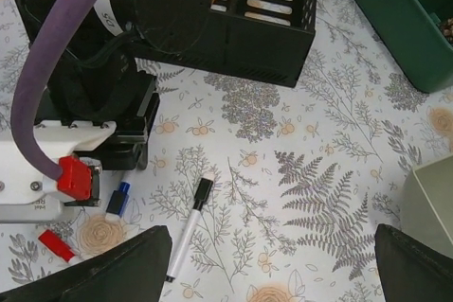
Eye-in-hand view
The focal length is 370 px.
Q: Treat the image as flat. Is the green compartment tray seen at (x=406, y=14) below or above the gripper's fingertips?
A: above
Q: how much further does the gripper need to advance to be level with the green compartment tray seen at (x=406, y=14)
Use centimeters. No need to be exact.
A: 35 centimeters
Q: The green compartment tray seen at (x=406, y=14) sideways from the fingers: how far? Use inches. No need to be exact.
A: right: 6 inches
